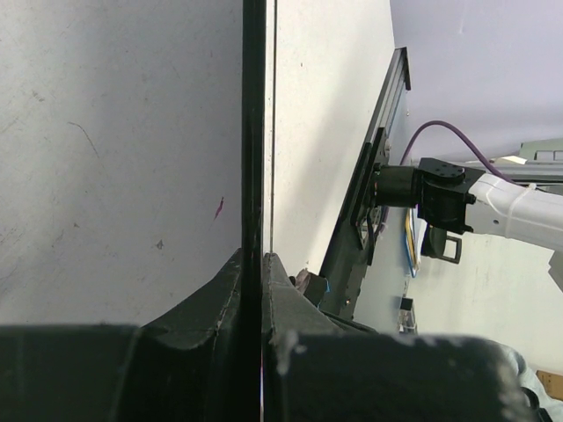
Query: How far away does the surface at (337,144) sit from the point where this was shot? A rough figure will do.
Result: It's roughly 45 cm from the lens.
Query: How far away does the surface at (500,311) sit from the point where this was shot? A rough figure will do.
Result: It's roughly 248 cm from the lens.
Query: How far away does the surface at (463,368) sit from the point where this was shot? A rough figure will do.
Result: It's roughly 3 cm from the lens.
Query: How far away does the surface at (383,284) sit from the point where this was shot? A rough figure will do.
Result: It's roughly 75 cm from the lens.
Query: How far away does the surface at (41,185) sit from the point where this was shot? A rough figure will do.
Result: It's roughly 15 cm from the lens.
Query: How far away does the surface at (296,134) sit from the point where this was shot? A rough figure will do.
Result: It's roughly 35 cm from the lens.
